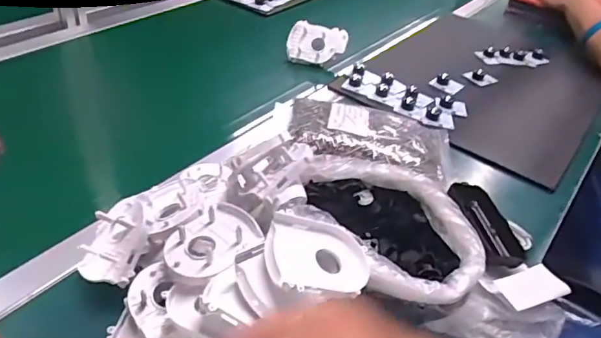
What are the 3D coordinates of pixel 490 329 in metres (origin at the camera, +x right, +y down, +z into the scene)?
(0.175, 0.148, 0.453)

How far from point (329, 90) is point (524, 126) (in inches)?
13.11

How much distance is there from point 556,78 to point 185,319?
0.789 metres

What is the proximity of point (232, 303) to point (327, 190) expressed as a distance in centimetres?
17.3

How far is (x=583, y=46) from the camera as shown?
3.111 feet

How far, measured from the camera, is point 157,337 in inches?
15.26

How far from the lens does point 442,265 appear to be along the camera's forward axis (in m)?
0.460

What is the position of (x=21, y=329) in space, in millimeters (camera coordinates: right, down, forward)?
(-245, 141, 422)

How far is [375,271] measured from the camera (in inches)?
15.56

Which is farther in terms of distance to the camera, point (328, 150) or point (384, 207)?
point (328, 150)

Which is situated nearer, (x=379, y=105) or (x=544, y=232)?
(x=544, y=232)

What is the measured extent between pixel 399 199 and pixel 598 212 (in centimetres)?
70.3

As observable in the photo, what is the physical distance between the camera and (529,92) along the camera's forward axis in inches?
34.43

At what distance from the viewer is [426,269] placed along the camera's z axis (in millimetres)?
450

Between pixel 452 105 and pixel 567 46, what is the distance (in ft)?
1.256

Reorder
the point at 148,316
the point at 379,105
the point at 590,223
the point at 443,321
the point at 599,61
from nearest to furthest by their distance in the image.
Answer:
1. the point at 148,316
2. the point at 443,321
3. the point at 379,105
4. the point at 599,61
5. the point at 590,223

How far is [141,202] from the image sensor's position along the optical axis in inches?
17.91

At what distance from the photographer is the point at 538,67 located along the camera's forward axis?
907mm

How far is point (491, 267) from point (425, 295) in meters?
0.159

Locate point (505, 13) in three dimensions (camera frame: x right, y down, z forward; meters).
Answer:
(0.451, -0.343, 1.086)

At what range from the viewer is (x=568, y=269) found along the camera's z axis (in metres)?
1.037

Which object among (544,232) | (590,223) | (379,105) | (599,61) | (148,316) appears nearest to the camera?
(148,316)

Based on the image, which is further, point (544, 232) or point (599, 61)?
point (599, 61)
